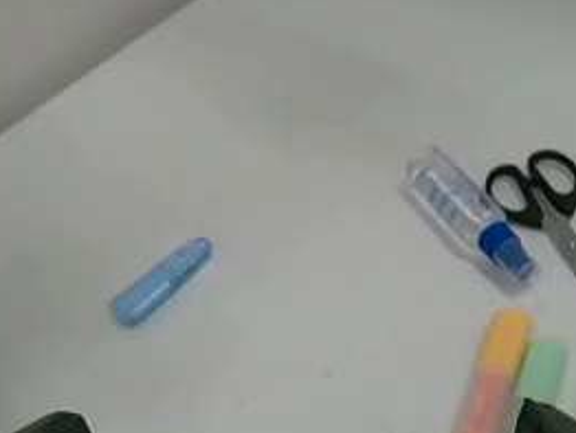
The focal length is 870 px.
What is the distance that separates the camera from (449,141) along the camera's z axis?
2.131 feet

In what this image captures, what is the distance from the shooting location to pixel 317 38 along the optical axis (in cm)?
79.8

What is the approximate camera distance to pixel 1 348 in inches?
24.70

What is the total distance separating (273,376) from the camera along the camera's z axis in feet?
1.762

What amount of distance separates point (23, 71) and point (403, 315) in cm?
49.5

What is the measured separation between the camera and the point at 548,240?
552mm

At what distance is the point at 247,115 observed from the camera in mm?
745

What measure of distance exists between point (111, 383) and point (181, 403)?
0.189 feet

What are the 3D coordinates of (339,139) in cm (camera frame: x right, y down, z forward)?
(4.1, -5.9, 68.8)

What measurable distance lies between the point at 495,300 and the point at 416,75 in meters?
0.251

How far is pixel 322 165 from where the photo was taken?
669 mm

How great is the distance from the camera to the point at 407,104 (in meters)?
0.694

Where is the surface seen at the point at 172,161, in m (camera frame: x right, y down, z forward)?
(-0.094, -0.043, 0.728)

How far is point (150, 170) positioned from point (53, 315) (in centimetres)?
15.4

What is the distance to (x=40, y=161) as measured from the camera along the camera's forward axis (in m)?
0.783

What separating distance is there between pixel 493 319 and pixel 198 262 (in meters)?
0.222

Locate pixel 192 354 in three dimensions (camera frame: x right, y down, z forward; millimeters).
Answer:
(-62, 92, 569)

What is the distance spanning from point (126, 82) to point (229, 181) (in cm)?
20.6

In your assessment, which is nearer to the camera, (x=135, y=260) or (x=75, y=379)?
(x=75, y=379)
